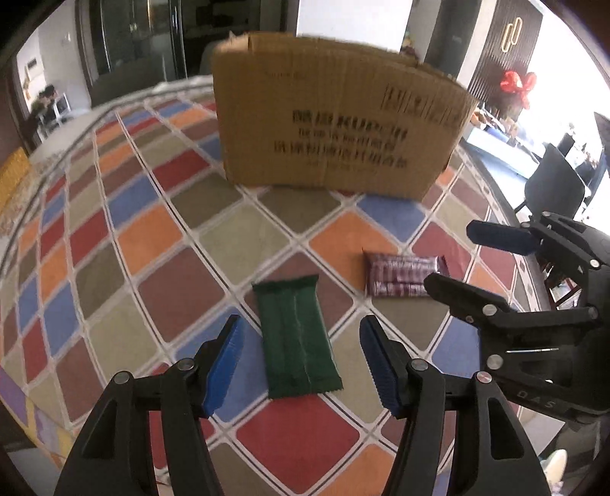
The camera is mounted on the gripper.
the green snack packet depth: 160 mm
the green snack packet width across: 47 mm
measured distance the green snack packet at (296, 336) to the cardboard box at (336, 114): 176 mm
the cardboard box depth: 164 mm
